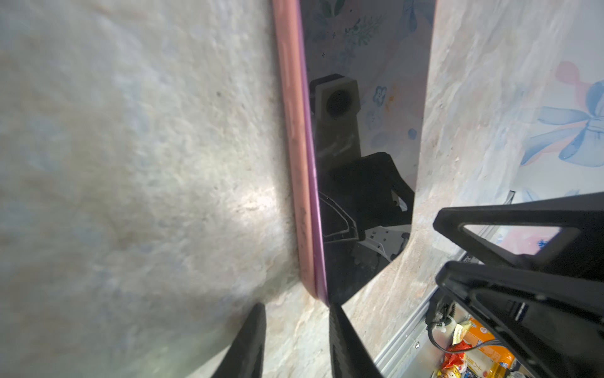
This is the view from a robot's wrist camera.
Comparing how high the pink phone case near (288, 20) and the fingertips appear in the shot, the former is higher.
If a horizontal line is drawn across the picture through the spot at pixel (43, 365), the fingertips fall above it.
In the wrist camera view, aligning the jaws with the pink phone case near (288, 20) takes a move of 1 millimetre to the left and 101 millimetres up.
